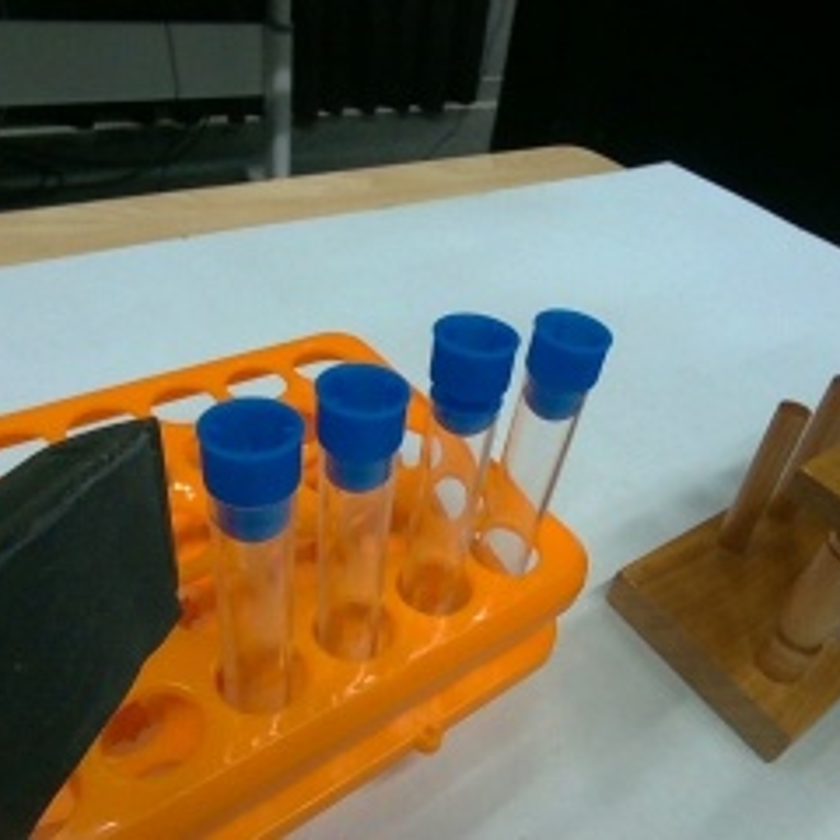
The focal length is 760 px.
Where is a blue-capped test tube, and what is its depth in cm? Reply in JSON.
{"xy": [362, 390], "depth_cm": 13.2}
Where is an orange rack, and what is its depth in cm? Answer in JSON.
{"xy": [197, 768], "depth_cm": 14.0}
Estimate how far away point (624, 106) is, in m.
1.35
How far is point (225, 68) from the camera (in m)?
1.67
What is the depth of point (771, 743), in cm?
21.0
